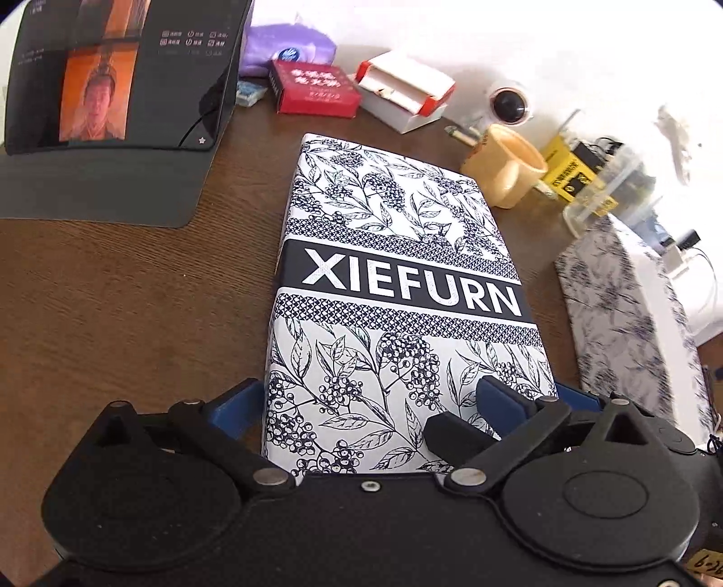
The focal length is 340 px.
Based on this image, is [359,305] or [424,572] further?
[359,305]

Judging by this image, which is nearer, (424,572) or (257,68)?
(424,572)

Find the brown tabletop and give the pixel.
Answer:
(136, 307)

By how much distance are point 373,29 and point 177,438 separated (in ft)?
1.914

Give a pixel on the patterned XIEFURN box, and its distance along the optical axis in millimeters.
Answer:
(398, 289), 167 millimeters

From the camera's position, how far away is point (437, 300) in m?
0.171

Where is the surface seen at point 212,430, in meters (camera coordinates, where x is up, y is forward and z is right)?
(-0.034, 0.077, -0.041)

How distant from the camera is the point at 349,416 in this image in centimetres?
12.4

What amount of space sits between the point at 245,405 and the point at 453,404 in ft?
0.283

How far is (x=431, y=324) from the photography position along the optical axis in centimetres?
16.1

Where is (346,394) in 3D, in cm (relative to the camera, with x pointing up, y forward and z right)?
(-3.7, 12.9, -0.9)

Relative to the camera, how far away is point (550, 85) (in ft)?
1.406

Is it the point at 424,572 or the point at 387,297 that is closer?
the point at 424,572

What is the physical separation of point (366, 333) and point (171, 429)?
9.1cm

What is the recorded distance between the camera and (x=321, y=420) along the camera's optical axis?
0.119 metres

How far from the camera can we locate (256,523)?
48 mm

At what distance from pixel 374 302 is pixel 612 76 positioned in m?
0.599

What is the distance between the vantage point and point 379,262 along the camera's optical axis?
173 millimetres

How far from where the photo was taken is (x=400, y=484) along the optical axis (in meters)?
0.060
